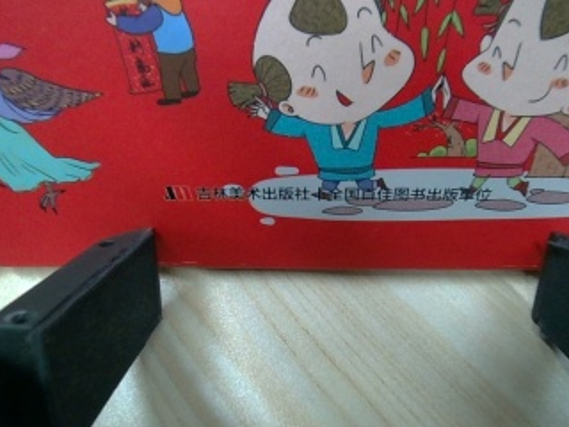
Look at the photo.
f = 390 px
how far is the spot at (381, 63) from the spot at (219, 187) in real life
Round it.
4 centimetres.

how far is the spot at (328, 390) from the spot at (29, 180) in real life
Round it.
8 centimetres.

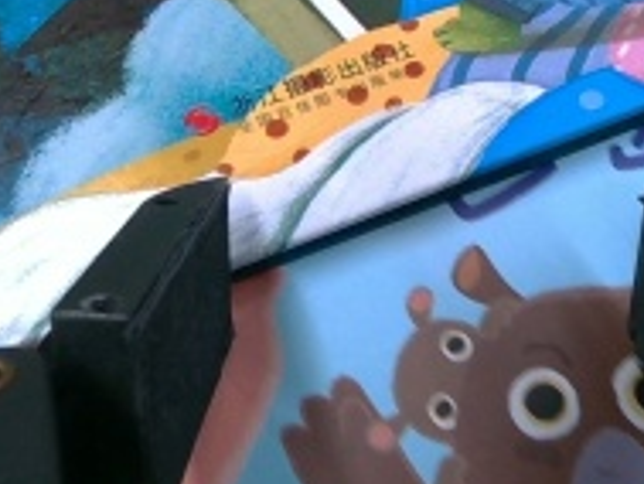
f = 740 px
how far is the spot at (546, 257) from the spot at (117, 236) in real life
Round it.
6 centimetres.

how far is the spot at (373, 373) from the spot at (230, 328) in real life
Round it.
2 centimetres.

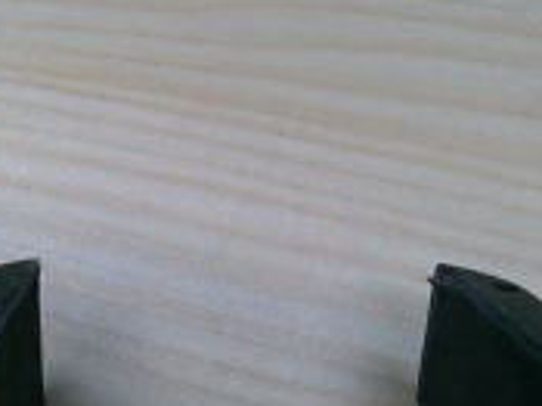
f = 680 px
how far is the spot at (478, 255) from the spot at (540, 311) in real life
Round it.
5 centimetres.

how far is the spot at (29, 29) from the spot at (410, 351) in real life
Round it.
10 centimetres.

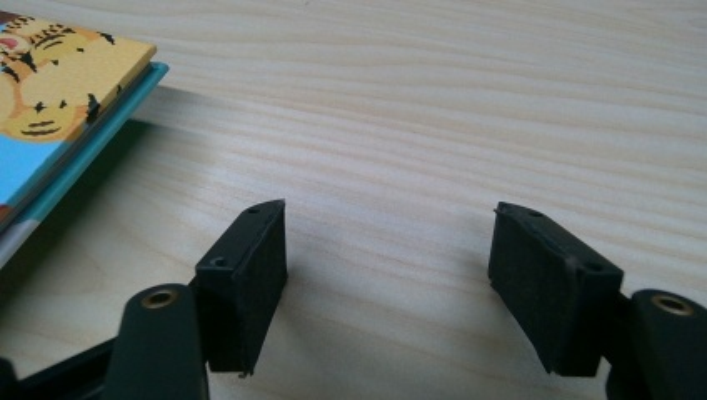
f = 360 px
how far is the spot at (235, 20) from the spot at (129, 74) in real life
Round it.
8 centimetres.

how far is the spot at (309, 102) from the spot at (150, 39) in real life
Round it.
9 centimetres.

